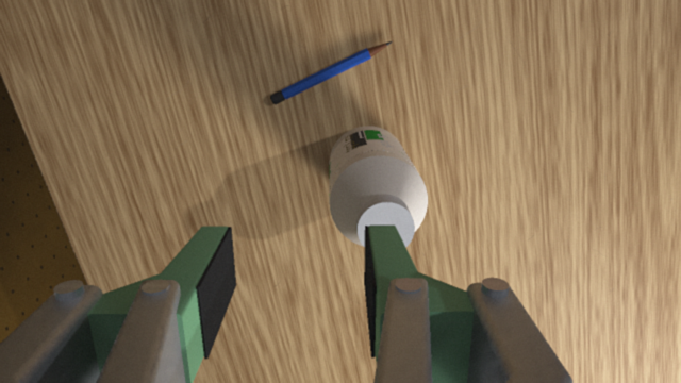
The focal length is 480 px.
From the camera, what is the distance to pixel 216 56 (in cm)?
34.4

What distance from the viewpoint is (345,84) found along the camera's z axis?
35.2 cm

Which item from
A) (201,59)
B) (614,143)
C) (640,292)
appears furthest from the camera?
(640,292)

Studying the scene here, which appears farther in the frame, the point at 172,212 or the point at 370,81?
the point at 172,212

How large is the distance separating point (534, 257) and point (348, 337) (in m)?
0.17

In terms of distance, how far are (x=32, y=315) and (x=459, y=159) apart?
12.99 inches

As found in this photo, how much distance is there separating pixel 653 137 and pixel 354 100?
23.2cm

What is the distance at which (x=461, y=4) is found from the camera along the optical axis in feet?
1.10

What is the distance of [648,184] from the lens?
0.38 m

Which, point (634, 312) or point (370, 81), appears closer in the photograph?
point (370, 81)

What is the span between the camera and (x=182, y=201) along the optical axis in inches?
14.90

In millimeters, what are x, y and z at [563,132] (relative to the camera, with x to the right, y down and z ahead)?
(170, -45, 368)

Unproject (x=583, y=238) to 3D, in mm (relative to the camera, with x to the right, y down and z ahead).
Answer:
(200, 39, 397)

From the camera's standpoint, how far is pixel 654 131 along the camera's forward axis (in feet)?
1.21

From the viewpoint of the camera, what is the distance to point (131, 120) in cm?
35.7

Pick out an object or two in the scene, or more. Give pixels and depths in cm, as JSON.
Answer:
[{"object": "pencil", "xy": [326, 73], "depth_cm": 34.2}, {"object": "bottle", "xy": [375, 185], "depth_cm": 26.5}]

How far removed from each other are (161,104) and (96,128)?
0.173 feet

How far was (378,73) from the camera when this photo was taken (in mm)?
350
